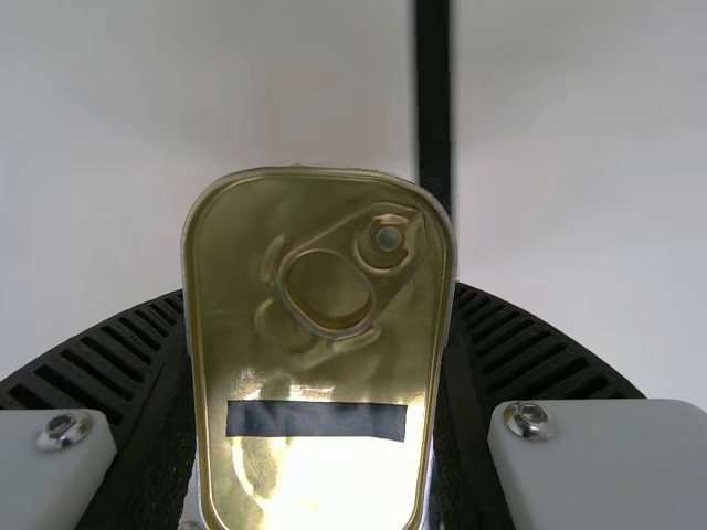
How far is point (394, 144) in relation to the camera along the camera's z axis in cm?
20.4

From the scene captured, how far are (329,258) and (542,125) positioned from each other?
0.156 m

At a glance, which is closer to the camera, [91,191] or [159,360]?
[159,360]

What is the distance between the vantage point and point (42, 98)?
0.702ft

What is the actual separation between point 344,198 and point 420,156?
130mm

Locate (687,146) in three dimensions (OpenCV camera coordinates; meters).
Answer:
(0.150, -0.053, 0.193)

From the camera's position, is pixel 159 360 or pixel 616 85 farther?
pixel 616 85

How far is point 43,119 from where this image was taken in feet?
0.709

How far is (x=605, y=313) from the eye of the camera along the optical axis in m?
0.212

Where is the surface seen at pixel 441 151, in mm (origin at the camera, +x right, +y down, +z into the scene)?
(41, -53, 203)

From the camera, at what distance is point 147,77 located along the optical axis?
0.208 meters

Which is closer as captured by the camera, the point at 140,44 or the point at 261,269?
the point at 261,269

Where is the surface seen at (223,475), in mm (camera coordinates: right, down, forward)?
(-29, 46, 95)

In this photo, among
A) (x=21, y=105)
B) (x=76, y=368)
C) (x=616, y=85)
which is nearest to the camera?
(x=76, y=368)

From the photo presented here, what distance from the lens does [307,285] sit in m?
0.088

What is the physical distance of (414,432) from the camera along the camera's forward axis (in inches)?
3.68

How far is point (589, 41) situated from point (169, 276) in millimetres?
229

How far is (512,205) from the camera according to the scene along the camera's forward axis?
0.673 feet

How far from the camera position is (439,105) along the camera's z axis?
199mm

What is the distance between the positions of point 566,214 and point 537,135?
40mm

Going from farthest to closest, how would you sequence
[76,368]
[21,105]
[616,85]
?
[21,105]
[616,85]
[76,368]

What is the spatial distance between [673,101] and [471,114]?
88 mm

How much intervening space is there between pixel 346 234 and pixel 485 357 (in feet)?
0.120
